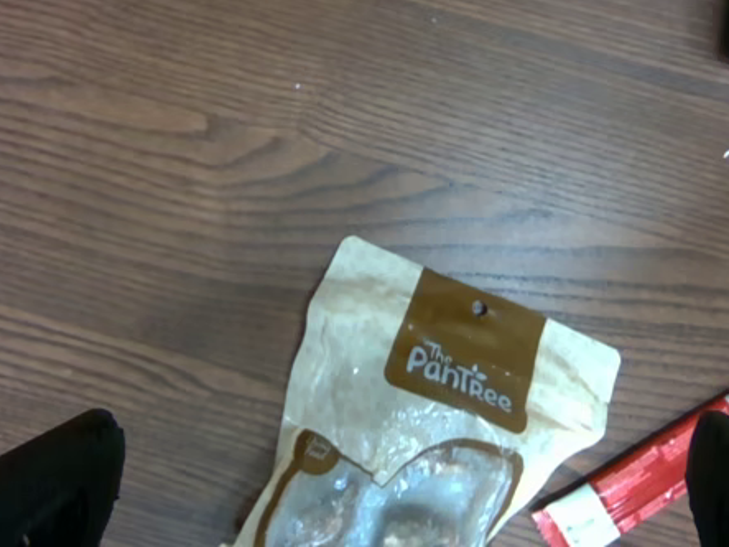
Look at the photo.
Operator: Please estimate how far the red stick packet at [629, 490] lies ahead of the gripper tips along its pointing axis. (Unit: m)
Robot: 0.116 meters.
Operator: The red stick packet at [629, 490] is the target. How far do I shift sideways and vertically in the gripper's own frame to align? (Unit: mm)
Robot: Right by 117 millimeters, then down by 152 millimeters.
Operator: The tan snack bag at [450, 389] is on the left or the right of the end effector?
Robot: Right.
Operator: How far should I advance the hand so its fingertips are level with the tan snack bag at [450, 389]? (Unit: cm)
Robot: 12.3 centimeters.
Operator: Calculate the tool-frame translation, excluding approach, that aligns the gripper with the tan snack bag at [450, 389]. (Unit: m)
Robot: Right by 0.024 meters, then down by 0.093 meters.
